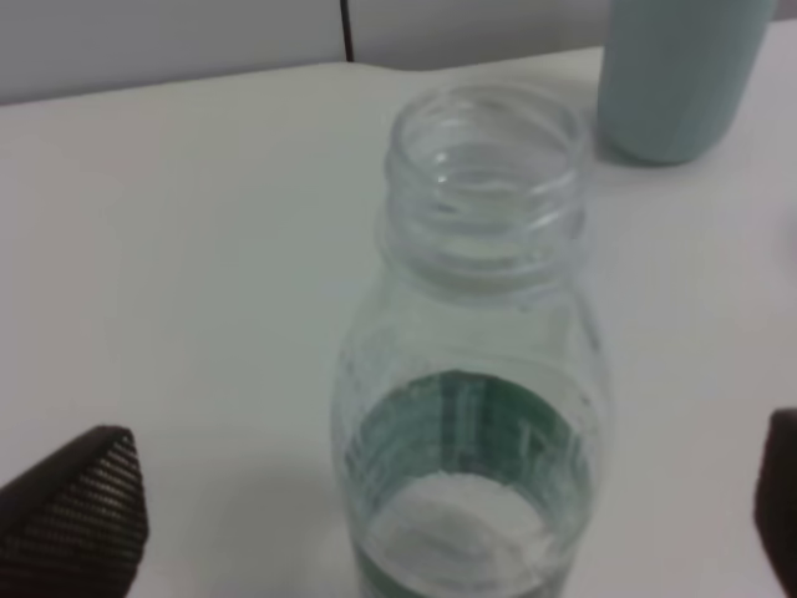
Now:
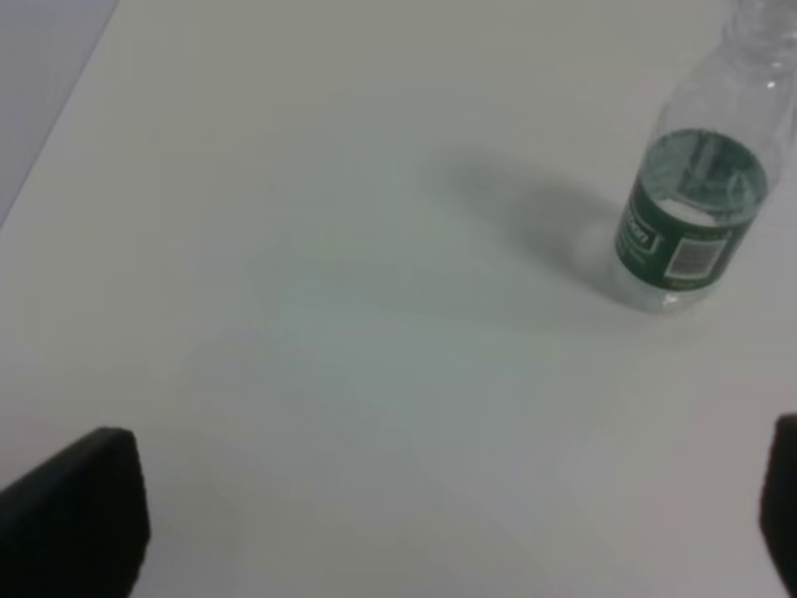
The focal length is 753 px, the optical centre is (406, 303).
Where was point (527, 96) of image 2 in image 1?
[225, 260]
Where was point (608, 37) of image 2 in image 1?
[331, 160]
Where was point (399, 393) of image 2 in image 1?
out of view
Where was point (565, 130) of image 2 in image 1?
[289, 299]
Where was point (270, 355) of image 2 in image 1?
out of view
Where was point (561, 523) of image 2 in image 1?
out of view
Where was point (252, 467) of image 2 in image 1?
out of view
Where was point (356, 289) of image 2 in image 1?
out of view
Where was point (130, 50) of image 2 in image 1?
out of view
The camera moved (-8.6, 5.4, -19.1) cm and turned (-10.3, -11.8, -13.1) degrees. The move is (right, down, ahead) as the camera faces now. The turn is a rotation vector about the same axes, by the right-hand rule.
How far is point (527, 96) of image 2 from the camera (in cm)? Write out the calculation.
In image 1: (225, 260)
Lens distortion: small
Without the rotation = (225, 260) rotated by (10.3, 11.8, 13.1) degrees = (409, 102)
Disparity in x = 409 - 527 = -118 px
Pixels from centre = 409 - 406 = 3 px
Depth = (focal length · move right - pixels from centre · move ahead) / disparity = (753 · (-8.6) - 3 · (-19.1)) / (-118) = (-6475.8 - (-57.3)) / (-118) = -6418.5 / (-118) = 54.4 cm
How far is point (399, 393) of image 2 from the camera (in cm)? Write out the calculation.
In image 1: out of view, so can't triangulate
Estimated depth ≈ 41.1 cm
